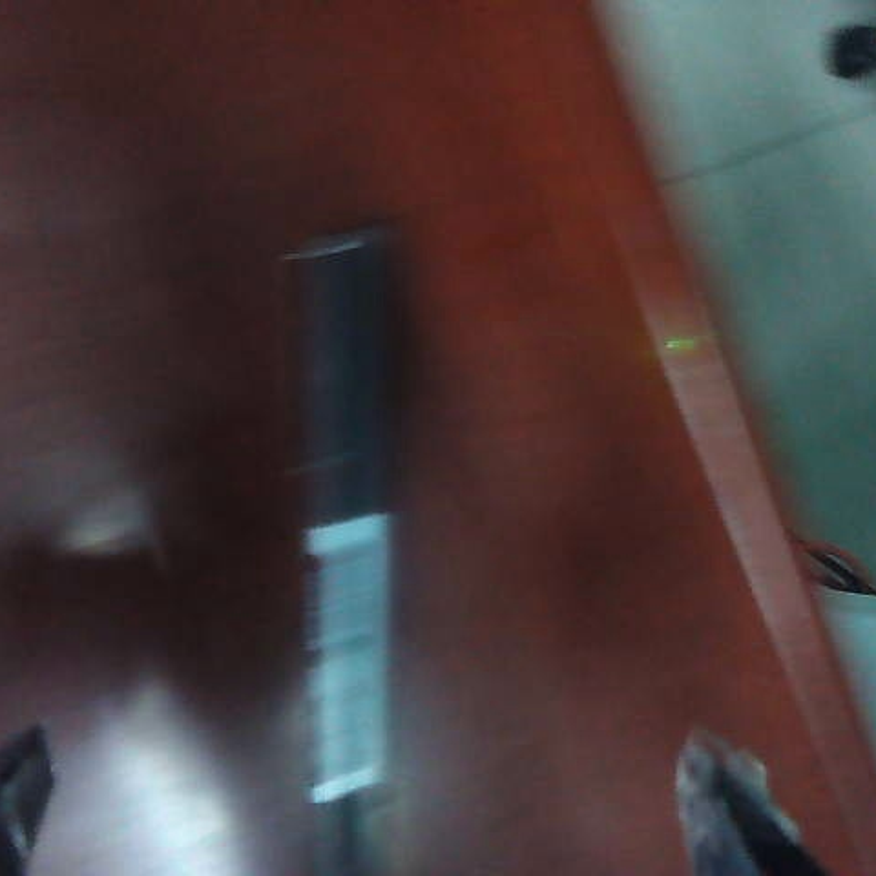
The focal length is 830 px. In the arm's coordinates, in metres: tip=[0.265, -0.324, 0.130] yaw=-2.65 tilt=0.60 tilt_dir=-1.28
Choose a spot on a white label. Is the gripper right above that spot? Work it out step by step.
White label: pixel (344, 604)
Where the gripper would land: (349, 647)
Error right in the picture: about -0.002 m
Error up in the picture: about 0.009 m
Picture right, in the arm's axes = (cos(yaw), sin(yaw)) = (cos(-2.65), sin(-2.65)) = (-0.882, -0.472)
Picture up, in the arm's axes = (-sin(yaw), cos(yaw)) = (0.472, -0.882)
Move = error right * picture right + error up * picture up = -0.002 * (-0.882, -0.472) + 0.009 * (0.472, -0.882) = (0.006, -0.007) m
Target = tip + move = (0.265, -0.324) + (0.006, -0.007) = (0.271, -0.331) m
Length of the move = sqrt(0.006^2 + (-0.007)^2) = 0.009 m
Lined up (within 0.02 m)? 0.009 < 0.02, so yes
